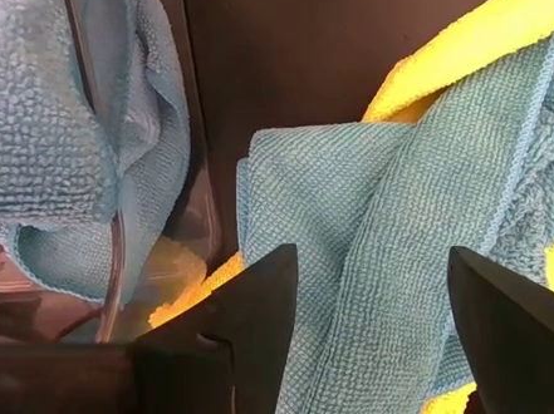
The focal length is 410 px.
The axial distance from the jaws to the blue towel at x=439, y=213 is 2.3 cm.
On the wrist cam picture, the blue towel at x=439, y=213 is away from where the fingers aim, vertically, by 0.4 cm up.
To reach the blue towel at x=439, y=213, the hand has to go right.
